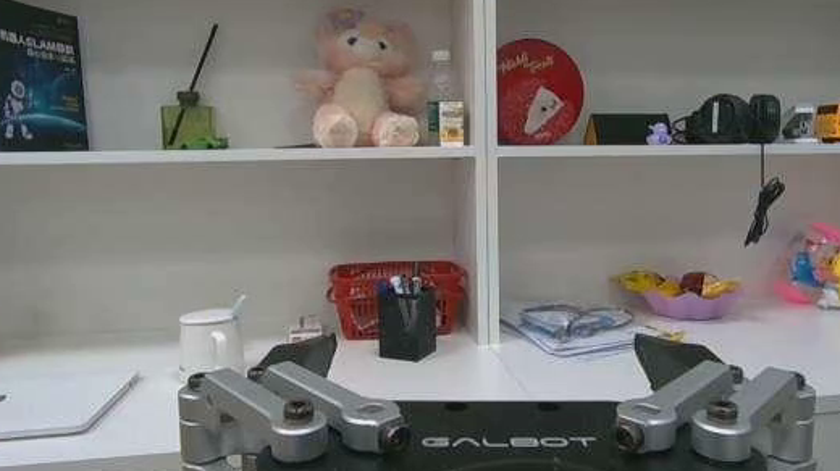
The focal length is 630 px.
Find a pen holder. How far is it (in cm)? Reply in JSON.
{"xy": [404, 316], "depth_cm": 99.3}
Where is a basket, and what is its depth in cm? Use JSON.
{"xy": [354, 281], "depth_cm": 108.6}
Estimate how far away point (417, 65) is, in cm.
125.6
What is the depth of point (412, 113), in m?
1.187
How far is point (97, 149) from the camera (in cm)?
117.1
